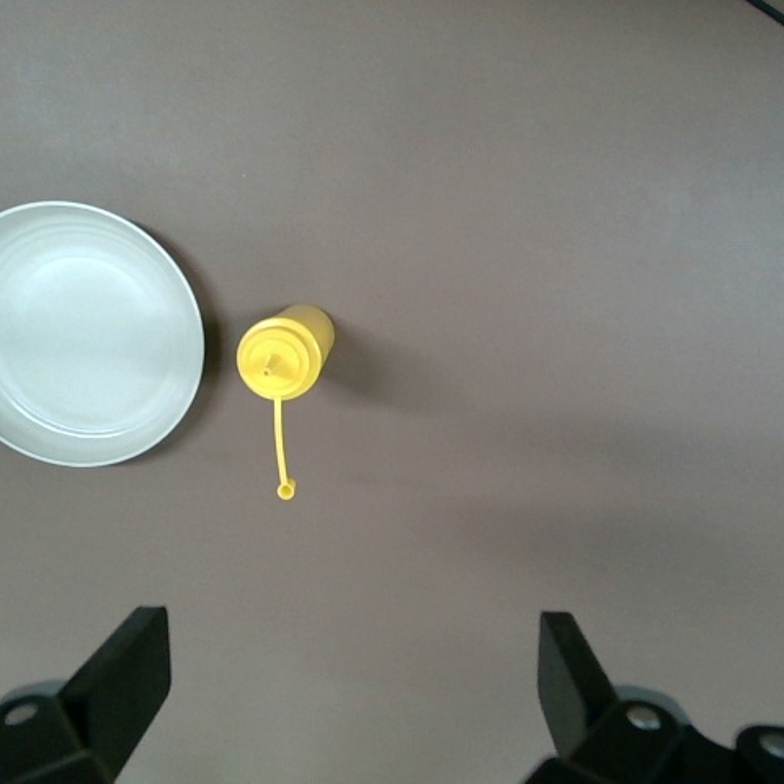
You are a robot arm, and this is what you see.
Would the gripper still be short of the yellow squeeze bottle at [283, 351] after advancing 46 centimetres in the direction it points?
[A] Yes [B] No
[B] No
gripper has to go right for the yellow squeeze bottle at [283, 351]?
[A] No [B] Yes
[A] No
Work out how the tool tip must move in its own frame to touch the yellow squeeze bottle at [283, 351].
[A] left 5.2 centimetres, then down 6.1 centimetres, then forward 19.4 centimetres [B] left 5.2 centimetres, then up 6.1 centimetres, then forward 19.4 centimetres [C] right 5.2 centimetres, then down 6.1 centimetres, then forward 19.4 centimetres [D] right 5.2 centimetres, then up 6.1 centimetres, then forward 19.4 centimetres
[B] left 5.2 centimetres, then up 6.1 centimetres, then forward 19.4 centimetres
